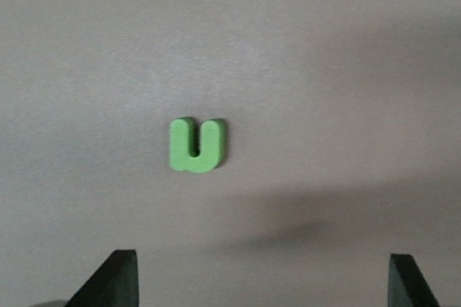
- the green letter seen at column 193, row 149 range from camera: 211 mm
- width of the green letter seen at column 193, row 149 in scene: 26 mm
